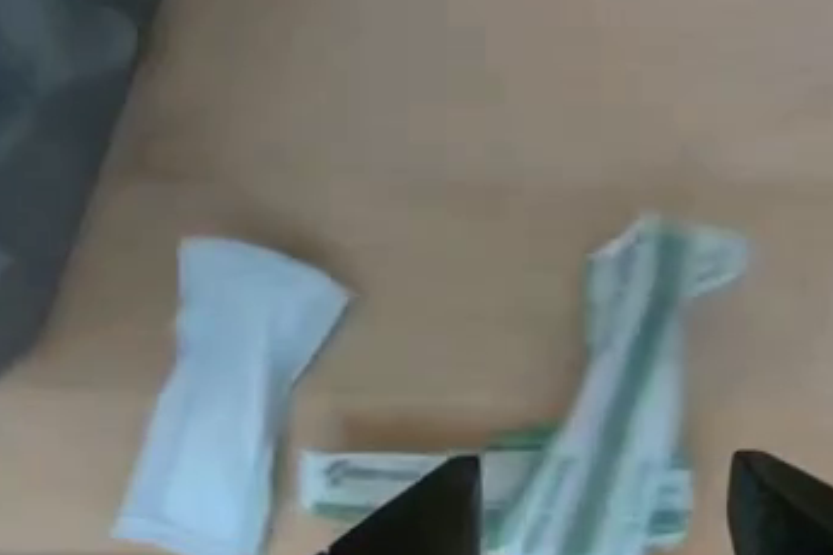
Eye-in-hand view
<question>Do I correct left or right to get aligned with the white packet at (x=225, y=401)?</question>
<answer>Left</answer>
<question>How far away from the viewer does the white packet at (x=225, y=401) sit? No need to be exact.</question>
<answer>7in</answer>
